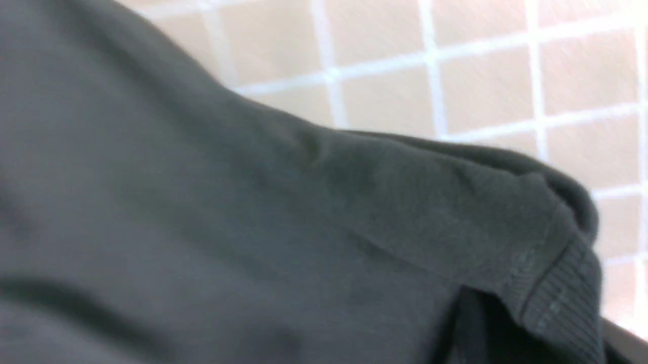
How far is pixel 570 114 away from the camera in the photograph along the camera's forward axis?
0.163 meters

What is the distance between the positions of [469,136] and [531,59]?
0.106ft

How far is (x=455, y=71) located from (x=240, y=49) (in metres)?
0.074

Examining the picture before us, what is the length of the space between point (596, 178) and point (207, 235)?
14.3cm

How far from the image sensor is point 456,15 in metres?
0.152

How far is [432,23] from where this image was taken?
0.502ft

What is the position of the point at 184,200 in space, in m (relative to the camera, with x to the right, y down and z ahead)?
(-0.052, 0.004, 0.161)

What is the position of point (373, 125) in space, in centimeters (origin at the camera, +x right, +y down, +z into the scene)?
(1.5, -2.3, 16.6)

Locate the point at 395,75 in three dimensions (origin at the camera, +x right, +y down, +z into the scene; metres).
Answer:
(0.021, -0.040, 0.159)

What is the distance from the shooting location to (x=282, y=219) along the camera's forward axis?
6.23 inches

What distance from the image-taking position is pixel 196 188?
16.0cm

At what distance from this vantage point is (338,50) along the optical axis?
0.157 metres

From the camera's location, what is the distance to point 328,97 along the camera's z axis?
162mm

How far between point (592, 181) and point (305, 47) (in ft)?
0.380

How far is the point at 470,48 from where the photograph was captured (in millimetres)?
156

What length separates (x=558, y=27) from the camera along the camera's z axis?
0.153m

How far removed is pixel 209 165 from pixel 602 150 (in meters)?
0.141

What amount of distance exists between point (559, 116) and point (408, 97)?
5.4 cm
